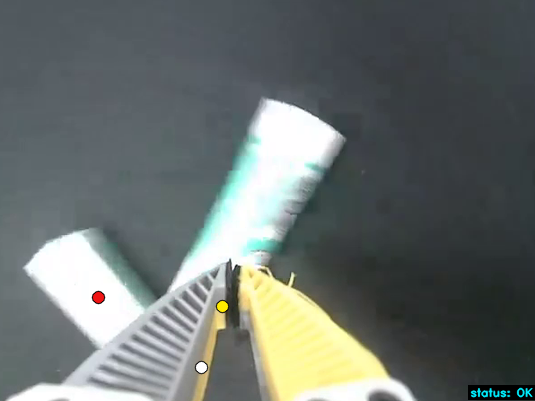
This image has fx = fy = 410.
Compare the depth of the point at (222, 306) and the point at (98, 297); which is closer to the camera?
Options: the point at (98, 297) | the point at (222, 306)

the point at (222, 306)

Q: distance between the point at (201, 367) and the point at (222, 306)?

2.4 cm

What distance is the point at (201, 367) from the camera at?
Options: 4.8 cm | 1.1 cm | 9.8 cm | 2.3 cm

9.8 cm

